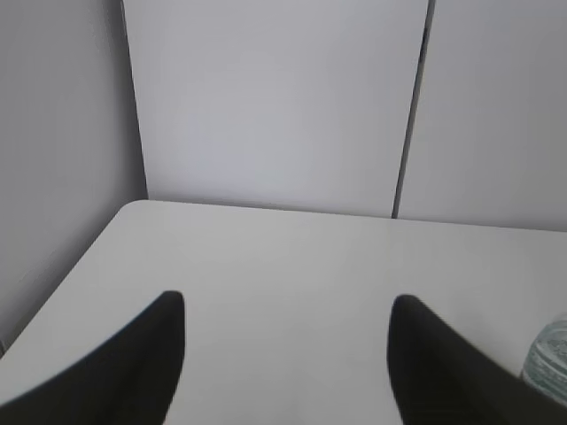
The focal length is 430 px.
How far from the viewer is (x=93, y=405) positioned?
2.68 inches

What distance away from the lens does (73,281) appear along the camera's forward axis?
51.4cm

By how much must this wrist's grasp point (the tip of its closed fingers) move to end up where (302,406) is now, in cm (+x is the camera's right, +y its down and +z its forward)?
(1.4, 14.5, 25.8)

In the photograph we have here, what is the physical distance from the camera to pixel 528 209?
2.121ft

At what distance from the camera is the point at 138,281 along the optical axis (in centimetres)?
51.8

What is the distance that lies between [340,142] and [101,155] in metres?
0.345

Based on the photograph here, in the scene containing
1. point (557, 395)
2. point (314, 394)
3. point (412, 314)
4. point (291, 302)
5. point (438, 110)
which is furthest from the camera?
point (438, 110)

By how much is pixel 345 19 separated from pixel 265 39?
0.104 m

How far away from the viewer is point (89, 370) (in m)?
0.079

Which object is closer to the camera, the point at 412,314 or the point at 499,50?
the point at 412,314

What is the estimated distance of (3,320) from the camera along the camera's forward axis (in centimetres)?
46.0

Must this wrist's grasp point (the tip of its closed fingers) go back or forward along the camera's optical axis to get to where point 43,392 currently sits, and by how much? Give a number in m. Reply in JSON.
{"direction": "back", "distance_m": 0.048}

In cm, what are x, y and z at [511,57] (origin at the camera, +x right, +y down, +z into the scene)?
(28.2, -17.3, 54.4)

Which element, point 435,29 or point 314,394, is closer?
point 314,394

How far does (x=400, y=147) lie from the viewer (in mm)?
618

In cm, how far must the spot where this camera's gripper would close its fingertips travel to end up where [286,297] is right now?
39.0

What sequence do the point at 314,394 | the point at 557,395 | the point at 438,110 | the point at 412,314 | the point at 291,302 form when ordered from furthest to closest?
1. the point at 438,110
2. the point at 291,302
3. the point at 314,394
4. the point at 557,395
5. the point at 412,314

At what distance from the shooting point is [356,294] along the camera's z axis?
0.509 metres

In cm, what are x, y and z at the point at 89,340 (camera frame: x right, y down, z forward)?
(-19.3, 14.1, 43.6)

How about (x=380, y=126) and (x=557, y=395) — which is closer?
(x=557, y=395)

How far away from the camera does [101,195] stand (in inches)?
25.39

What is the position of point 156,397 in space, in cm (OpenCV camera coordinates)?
(-2.8, 4.4, 9.6)

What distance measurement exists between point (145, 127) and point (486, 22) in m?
0.480

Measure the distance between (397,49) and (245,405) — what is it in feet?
1.457

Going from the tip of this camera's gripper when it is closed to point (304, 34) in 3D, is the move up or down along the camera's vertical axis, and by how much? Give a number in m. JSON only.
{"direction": "up", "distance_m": 0.245}

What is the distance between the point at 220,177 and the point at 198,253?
0.153 metres

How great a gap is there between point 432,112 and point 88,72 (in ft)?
1.497
